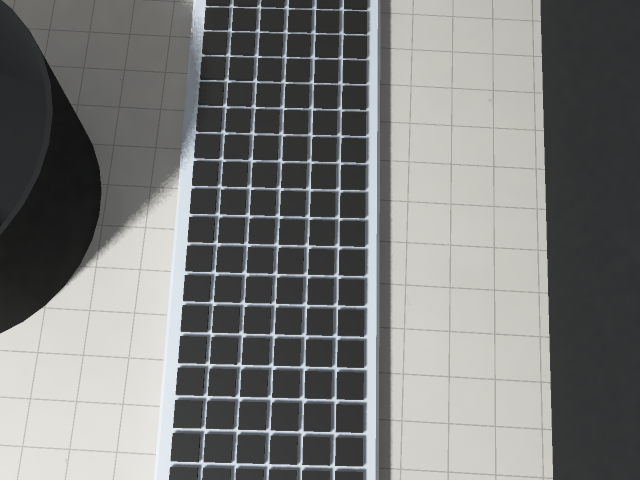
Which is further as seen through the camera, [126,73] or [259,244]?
[126,73]

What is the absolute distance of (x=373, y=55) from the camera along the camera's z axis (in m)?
0.55

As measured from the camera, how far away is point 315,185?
520mm

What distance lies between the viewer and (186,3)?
57.9 centimetres

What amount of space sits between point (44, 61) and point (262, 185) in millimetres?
152

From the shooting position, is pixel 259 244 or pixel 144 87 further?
pixel 144 87

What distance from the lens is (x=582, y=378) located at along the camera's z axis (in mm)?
440

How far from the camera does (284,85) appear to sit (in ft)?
1.79

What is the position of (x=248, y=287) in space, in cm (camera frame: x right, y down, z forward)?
(-4.4, 2.9, 50.0)

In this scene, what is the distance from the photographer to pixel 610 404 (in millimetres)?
396

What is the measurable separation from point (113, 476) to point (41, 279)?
0.408 feet

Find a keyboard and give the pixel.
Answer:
(276, 247)

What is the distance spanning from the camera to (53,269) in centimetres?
48.7

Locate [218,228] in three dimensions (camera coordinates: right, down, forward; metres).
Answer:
(-0.064, -0.007, 0.514)

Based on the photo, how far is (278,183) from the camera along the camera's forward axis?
1.717 feet

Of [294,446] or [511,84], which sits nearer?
[294,446]

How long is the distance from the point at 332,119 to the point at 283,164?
0.04 meters

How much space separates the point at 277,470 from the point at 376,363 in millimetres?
85
